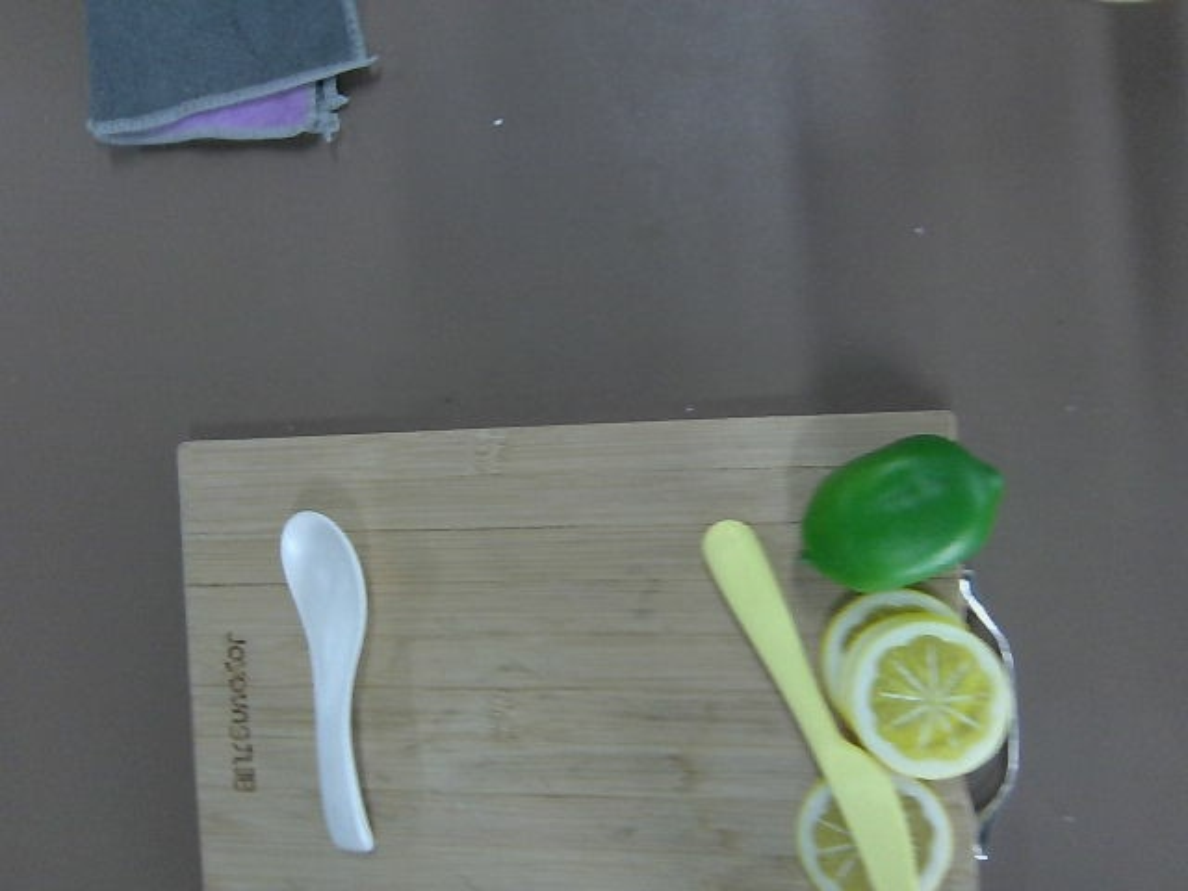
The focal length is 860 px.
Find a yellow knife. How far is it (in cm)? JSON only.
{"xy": [860, 780], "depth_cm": 32.9}
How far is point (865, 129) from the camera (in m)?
0.349
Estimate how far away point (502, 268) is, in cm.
37.3
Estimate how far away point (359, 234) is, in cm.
38.3
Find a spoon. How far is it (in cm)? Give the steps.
Location: (323, 574)
Edges: (313, 513), (369, 850)
Apparent span = √((369 - 313)² + (850 - 513)²) = 342 px
Actual span ≈ 14.6 cm
Depth = focal length × actual span / apparent span = 860 × 14.6 / 342 = 36.7 cm
